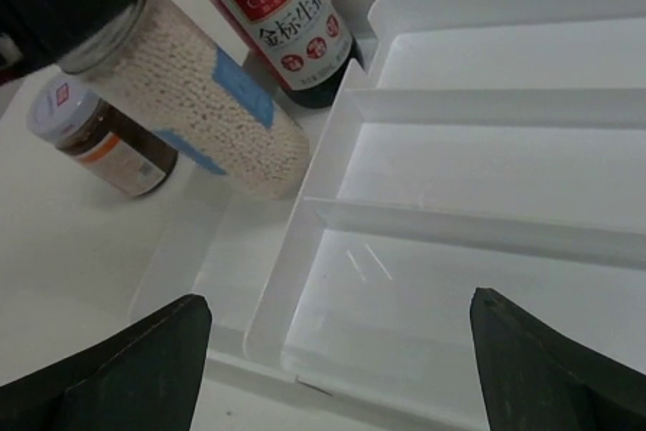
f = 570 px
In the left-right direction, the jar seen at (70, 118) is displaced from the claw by 191 millimeters to the left.
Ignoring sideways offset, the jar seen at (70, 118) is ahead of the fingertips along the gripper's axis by 228 millimeters.
